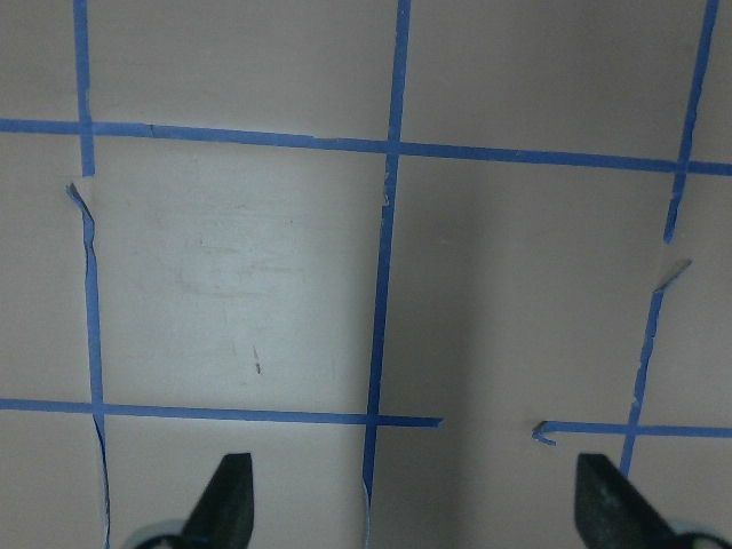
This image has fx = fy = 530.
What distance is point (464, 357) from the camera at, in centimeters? 47 cm
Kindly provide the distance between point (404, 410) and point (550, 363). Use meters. 0.14 m
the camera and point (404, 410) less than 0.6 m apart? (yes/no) Yes
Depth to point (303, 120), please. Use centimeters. 42 cm
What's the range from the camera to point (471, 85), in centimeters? 42 cm
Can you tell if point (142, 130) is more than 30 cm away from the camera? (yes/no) Yes
